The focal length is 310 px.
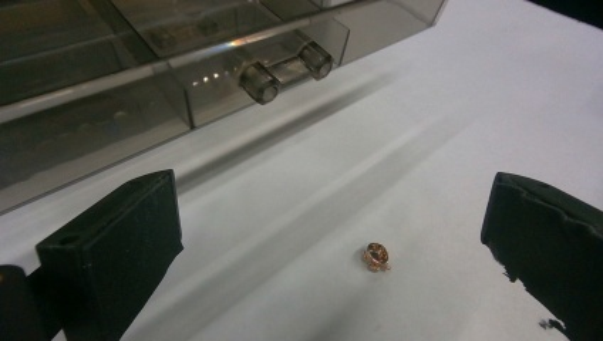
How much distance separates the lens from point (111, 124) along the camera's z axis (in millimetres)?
84

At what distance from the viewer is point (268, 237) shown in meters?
0.155

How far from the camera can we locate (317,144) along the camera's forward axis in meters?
0.198

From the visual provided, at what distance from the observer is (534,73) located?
0.902 ft

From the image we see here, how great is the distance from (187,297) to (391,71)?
222 mm

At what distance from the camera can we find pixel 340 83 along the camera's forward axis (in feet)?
0.789

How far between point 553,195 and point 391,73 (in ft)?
0.672

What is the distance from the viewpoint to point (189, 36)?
0.509 ft

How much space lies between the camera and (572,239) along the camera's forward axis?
0.062 m

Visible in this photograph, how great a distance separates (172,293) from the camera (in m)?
0.135

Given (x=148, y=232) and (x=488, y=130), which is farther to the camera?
(x=488, y=130)

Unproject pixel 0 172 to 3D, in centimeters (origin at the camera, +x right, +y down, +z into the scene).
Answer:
(-7.2, 0.0, 7.3)

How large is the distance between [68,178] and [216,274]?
77 millimetres

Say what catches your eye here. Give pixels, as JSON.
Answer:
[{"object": "tiny gold ring", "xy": [377, 256]}]

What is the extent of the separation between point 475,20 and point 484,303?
311mm

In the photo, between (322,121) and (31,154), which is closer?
(31,154)

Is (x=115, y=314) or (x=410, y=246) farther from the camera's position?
(x=410, y=246)

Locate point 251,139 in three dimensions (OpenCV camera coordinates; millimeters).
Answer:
(-32, -20, 195)
